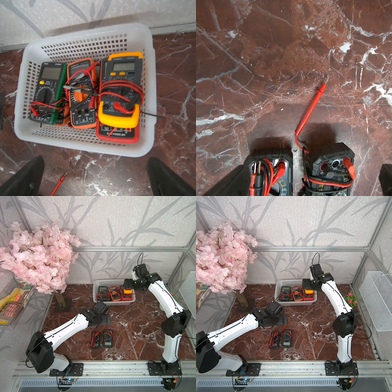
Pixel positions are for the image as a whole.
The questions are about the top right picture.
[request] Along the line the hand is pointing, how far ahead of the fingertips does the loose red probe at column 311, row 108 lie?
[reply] 0.121 meters in the pointing direction.
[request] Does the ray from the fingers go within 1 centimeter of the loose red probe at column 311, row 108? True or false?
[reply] false
